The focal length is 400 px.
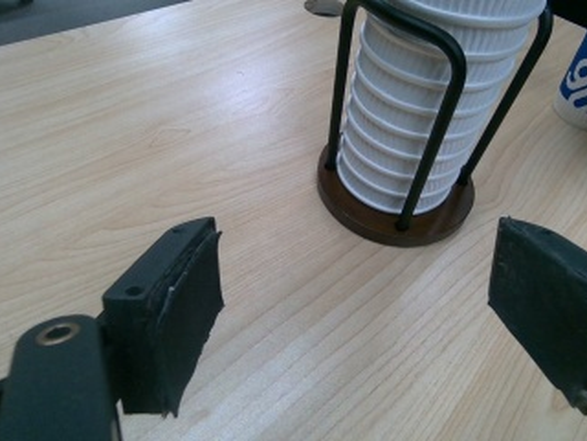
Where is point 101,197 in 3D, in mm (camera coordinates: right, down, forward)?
(-119, -14, 252)

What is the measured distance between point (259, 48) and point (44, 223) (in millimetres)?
242

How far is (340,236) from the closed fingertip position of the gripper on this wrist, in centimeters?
13.5

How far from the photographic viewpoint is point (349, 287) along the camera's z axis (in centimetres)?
22.4

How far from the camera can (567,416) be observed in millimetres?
186

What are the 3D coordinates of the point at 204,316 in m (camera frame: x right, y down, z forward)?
(-0.020, 0.022, 0.093)

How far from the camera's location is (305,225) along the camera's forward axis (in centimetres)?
24.9

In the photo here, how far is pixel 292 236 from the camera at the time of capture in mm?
243

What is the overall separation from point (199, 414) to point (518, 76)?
0.231 metres

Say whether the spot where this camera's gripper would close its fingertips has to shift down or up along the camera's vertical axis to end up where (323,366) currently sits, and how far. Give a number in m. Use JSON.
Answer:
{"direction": "down", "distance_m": 0.066}

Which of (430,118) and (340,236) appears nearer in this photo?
(430,118)

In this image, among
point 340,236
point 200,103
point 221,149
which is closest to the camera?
point 340,236

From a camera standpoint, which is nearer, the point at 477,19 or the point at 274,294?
the point at 477,19

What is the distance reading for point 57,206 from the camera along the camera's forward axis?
246mm

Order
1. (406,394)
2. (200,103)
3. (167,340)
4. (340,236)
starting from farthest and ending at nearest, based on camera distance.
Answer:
(200,103), (340,236), (406,394), (167,340)

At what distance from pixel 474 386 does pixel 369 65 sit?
167 mm

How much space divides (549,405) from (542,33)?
0.182 meters

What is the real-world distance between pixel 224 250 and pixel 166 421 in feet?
0.303

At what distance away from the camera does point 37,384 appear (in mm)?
55

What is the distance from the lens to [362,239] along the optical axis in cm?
24.5

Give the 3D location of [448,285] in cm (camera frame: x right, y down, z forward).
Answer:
(9.1, 3.8, 22.8)

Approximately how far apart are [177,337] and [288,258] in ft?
0.517

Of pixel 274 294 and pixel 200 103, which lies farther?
pixel 200 103

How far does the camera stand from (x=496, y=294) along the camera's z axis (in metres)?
0.097

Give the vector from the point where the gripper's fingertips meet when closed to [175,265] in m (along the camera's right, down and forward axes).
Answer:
(-0.039, 0.002, -0.032)

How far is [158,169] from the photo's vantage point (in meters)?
0.270

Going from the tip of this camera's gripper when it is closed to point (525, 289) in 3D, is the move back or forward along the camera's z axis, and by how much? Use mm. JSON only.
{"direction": "back", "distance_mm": 28}
